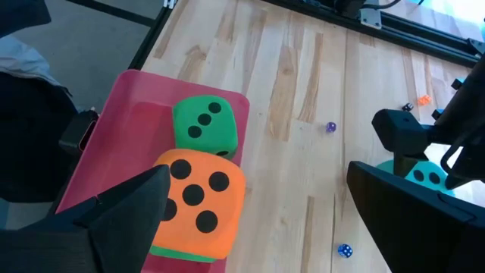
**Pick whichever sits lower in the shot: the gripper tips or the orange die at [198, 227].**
the orange die at [198, 227]

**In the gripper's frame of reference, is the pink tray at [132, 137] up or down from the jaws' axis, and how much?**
down: 7.7 cm

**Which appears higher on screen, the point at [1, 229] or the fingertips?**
the fingertips

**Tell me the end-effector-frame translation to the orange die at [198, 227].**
left: 4.3 cm, then down: 7.6 cm, then forward: 5.5 cm

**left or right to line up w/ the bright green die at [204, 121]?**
left

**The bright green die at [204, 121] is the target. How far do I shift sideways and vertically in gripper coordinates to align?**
left: 5.6 cm, then down: 3.7 cm

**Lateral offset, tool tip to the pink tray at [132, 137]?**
left: 17.4 cm

